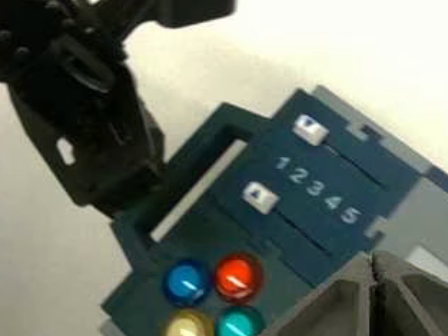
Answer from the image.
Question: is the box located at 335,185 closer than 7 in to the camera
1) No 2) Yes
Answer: 1

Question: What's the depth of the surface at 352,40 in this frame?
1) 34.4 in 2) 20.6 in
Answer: 2

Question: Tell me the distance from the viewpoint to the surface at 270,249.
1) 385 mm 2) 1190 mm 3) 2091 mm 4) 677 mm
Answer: 1

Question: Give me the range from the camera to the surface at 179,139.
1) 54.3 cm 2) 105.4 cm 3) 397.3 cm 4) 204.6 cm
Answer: 1

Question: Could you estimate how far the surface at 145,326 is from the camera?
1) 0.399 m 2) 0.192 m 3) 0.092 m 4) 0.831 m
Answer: 1

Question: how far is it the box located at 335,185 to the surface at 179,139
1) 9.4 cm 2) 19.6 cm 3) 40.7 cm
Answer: 2

